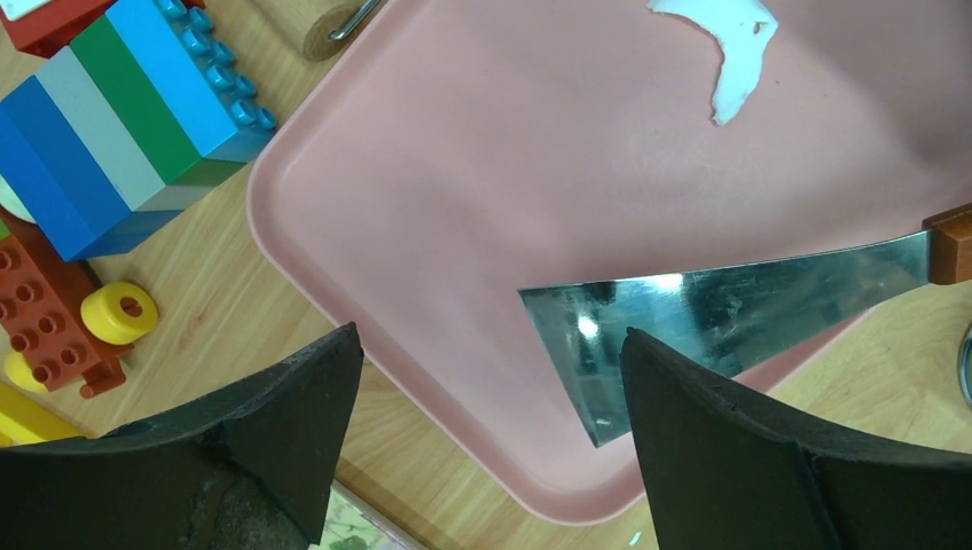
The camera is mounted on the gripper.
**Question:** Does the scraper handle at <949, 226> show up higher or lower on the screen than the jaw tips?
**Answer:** Higher

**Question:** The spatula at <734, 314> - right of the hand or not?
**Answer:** Yes

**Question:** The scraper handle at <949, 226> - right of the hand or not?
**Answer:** Yes

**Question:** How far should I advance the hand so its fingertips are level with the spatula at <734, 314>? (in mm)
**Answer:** 16mm

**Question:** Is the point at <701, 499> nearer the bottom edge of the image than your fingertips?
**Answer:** Yes

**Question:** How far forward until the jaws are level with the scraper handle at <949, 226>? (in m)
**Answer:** 0.028m

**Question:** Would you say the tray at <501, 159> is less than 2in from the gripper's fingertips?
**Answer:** No

